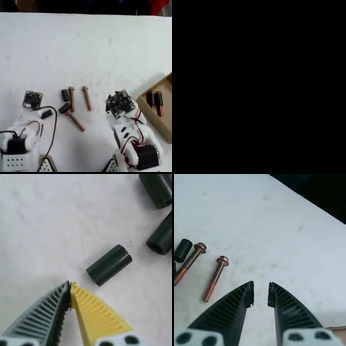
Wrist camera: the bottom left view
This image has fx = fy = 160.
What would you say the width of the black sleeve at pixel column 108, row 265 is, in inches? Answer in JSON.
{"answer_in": 0.7}
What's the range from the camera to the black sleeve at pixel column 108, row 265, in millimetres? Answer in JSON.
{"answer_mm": 136}
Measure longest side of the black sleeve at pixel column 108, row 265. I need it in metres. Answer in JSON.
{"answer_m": 0.038}
